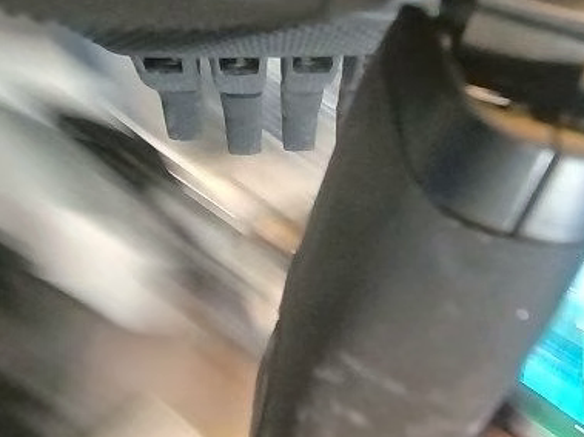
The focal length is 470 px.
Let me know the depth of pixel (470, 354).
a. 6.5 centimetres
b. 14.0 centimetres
a.
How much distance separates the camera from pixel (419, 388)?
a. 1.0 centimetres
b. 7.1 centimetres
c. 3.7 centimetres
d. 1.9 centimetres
b.
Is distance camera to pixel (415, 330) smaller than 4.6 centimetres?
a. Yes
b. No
b.
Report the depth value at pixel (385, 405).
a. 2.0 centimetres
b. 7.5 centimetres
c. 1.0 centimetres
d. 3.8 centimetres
b.
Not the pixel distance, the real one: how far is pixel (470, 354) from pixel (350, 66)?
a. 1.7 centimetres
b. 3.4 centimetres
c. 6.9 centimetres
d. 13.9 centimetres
c.
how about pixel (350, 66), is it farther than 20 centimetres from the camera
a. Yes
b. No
b.
